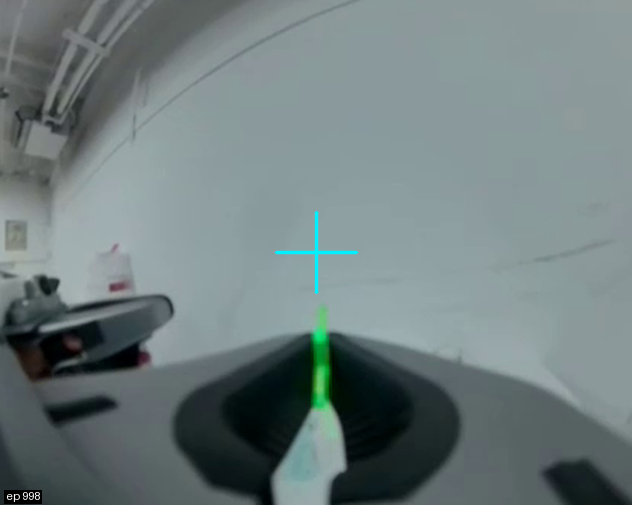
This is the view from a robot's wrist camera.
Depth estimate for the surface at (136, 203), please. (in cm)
The surface at (136, 203) lies at roughly 122.1 centimeters from the camera.
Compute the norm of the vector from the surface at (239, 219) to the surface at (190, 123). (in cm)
The distance separating the surface at (239, 219) and the surface at (190, 123) is roughly 63.2 centimeters.
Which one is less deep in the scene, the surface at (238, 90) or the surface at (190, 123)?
Of the surface at (238, 90) and the surface at (190, 123), nearest the camera position is the surface at (238, 90).
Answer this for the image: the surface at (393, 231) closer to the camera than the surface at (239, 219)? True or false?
True
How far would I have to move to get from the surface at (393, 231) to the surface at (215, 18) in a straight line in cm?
The straight-line distance between the surface at (393, 231) and the surface at (215, 18) is 164.4 centimeters.
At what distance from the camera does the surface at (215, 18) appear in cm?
In this image, the depth of the surface at (215, 18) is roughly 94.2 centimeters.
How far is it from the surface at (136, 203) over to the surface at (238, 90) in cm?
The actual distance between the surface at (136, 203) and the surface at (238, 90) is close to 95.5 centimeters.
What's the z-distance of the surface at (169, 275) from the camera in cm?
Relative to the camera, the surface at (169, 275) sits at a depth of 109.1 centimeters.
